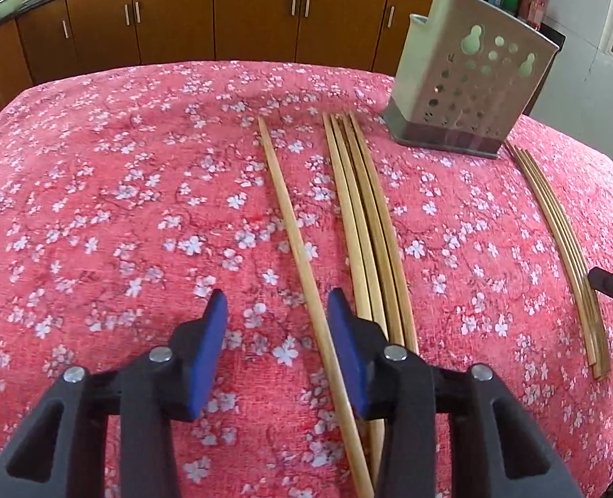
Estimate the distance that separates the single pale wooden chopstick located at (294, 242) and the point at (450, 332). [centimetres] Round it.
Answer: I'd say 10 centimetres.
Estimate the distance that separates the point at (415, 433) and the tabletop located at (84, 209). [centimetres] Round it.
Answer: I'd say 21 centimetres.
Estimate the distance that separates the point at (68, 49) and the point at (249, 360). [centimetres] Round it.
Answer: I'd say 176 centimetres.
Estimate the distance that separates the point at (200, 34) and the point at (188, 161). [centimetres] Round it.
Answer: I'd say 129 centimetres.
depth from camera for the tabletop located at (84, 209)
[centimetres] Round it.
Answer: About 16 centimetres from the camera.
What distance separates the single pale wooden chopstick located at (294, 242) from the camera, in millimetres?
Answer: Close to 162 millimetres.
